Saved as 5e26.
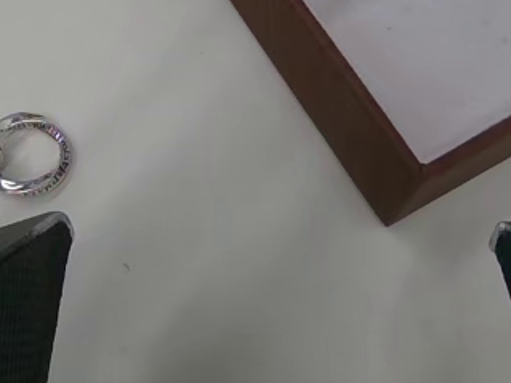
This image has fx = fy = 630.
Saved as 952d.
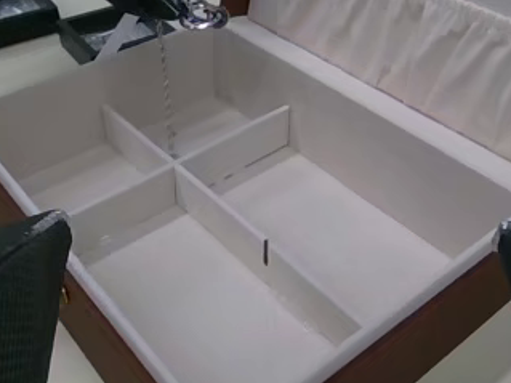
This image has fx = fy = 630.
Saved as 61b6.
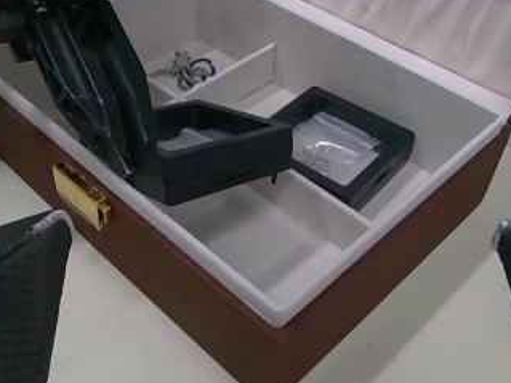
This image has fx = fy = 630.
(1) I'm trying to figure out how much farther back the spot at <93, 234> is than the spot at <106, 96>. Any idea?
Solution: 45 mm.
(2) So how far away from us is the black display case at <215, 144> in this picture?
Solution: 251 mm.
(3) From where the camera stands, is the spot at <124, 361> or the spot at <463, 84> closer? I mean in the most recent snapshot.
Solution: The spot at <124, 361>.
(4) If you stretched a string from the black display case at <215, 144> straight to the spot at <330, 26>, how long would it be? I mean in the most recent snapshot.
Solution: 138 mm.
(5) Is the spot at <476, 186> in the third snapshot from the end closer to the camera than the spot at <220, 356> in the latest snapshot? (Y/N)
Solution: Y.
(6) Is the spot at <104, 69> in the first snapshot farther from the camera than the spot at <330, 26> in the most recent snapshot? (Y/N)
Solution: N.
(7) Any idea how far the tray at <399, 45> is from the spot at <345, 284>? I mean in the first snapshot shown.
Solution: 60 mm.
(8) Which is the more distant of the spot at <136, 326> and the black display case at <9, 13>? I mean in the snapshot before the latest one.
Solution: The black display case at <9, 13>.
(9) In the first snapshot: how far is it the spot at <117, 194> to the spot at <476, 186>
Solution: 82 mm.
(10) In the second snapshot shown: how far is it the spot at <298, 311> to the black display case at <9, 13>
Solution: 345 mm.
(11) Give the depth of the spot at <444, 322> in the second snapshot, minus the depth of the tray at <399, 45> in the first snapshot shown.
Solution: 89 mm.
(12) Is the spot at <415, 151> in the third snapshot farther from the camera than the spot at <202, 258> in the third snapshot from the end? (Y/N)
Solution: Y.
